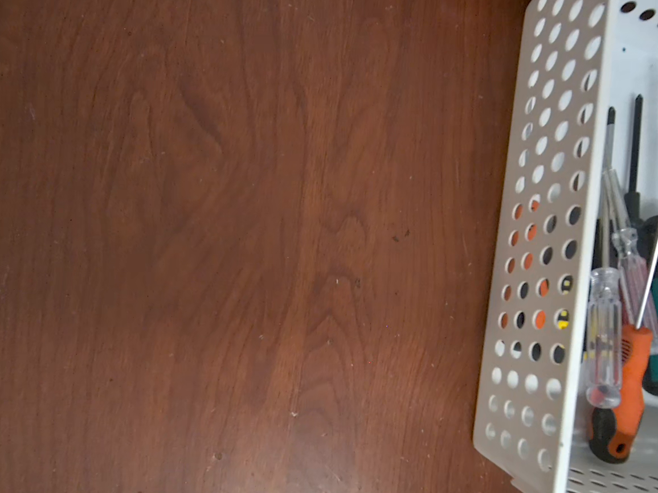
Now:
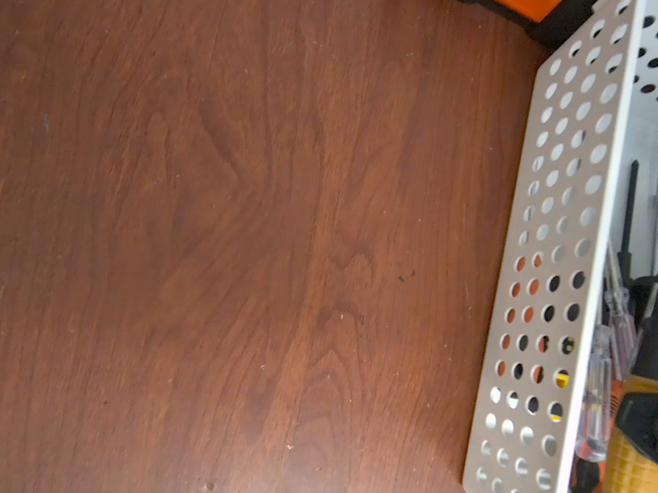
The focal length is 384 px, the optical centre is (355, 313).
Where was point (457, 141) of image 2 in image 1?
[444, 93]
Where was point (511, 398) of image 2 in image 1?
[515, 349]
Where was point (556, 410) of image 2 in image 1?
[558, 353]
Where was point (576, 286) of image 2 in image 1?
[572, 222]
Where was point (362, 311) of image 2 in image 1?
[358, 274]
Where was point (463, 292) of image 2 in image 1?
[461, 248]
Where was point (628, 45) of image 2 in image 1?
out of view
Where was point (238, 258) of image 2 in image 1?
[229, 230]
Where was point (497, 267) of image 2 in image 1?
[495, 219]
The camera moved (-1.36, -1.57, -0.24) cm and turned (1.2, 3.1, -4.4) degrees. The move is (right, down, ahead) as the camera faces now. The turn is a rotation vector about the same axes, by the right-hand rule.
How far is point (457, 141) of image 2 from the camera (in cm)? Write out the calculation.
Match in image 1: (444, 93)
Lens distortion: small, but non-square pixels can throw off triangulation
Estimated depth ≈ 24.9 cm
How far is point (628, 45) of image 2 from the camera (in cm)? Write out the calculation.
Match in image 1: out of view, so can't triangulate
Estimated depth ≈ 18.1 cm
